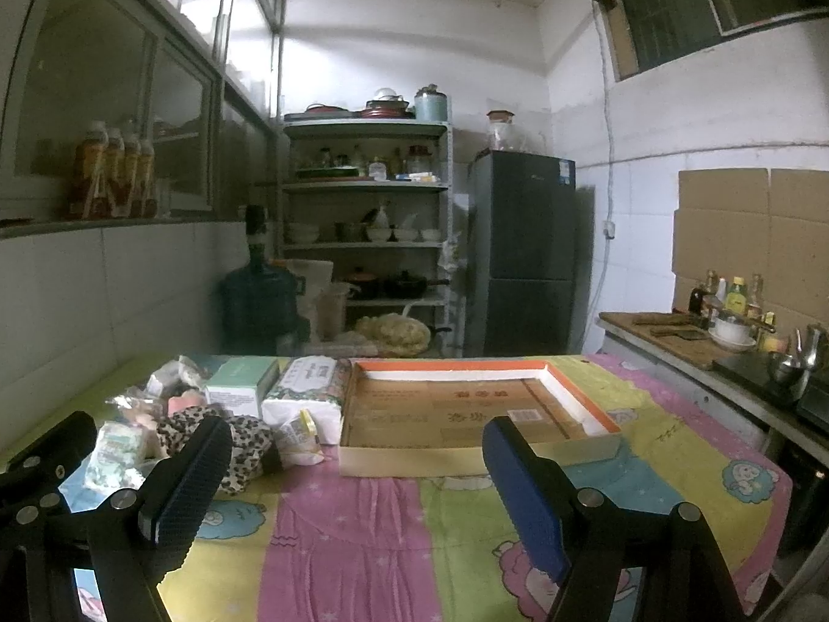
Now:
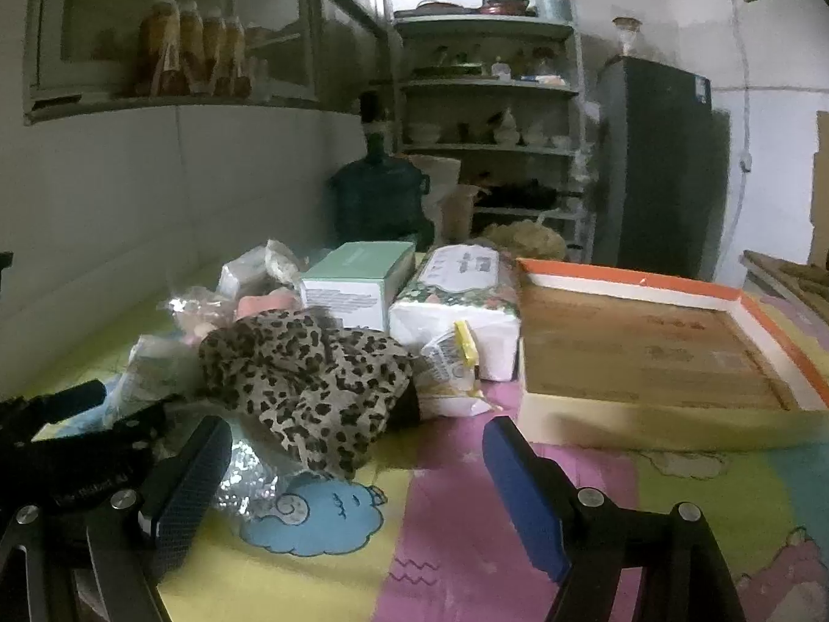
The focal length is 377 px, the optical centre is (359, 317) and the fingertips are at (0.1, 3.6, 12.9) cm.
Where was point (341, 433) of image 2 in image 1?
[236, 467]
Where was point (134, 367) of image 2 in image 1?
[104, 442]
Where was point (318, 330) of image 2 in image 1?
[219, 417]
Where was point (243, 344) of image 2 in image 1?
[179, 426]
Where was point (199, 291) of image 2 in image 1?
[135, 391]
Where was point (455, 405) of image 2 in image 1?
[302, 457]
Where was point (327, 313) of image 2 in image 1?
[223, 407]
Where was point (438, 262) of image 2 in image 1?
[293, 371]
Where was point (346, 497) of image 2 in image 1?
[243, 510]
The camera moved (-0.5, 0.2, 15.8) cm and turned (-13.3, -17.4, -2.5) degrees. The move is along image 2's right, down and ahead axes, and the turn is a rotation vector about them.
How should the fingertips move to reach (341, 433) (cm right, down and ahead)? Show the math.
In image 1: (236, 467)
Lens distortion: too large to triangulate
Estimated depth ≈ 15.0 cm
Right of the camera ≈ -0.8 cm
Down from the camera ≈ 4.8 cm
From the fingertips = (right, down, depth) − fingertips = (-0.8, 4.8, 15.0) − (0.1, 3.6, 12.9) = (-0.9, 1.2, 2.1) cm
Would closing now pinch that exact spot? no
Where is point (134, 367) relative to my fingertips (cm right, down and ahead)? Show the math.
In image 1: (104, 442)
Lens distortion: too large to triangulate
Estimated depth ≈ 21.0 cm
Right of the camera ≈ -14.5 cm
Down from the camera ≈ 3.2 cm
From the fingertips = (right, down, depth) − fingertips = (-14.5, 3.2, 21.0) − (0.1, 3.6, 12.9) = (-14.6, -0.4, 8.1) cm
Would closing now pinch that exact spot? no
